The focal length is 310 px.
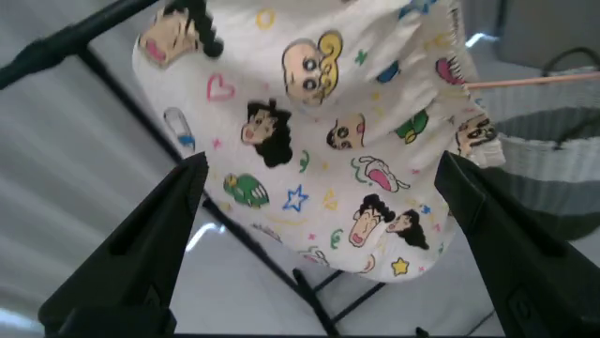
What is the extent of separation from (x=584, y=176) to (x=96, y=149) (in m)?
1.509

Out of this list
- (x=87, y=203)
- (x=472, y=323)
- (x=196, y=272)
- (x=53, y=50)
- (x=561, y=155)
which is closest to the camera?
(x=53, y=50)

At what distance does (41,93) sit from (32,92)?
22 millimetres

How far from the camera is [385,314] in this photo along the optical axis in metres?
1.070

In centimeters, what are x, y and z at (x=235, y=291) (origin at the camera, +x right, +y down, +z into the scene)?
(-26.9, 53.0, 133.5)

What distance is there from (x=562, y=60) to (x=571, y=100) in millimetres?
722

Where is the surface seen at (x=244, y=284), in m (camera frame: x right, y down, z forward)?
(-0.233, 0.503, 1.342)

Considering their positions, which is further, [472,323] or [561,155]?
[472,323]

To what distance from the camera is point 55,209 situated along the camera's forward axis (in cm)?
112.2

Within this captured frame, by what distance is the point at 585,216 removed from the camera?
2.915 feet

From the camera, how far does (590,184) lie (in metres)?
0.797

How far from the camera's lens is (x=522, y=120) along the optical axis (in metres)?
1.032

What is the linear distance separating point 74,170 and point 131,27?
21.72 inches

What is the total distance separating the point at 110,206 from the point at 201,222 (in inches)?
16.52

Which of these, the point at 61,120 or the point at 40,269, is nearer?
the point at 61,120

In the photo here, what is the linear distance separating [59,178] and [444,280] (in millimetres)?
1427

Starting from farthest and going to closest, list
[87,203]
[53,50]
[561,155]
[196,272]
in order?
[196,272] > [87,203] > [561,155] > [53,50]

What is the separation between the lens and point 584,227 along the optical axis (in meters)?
0.924

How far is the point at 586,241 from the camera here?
3.183 ft

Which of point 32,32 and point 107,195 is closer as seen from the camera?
point 32,32

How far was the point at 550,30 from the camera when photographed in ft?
4.663

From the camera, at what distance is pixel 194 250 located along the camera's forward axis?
1.548 metres

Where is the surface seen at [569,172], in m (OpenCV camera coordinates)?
(0.714, 0.003, 0.782)
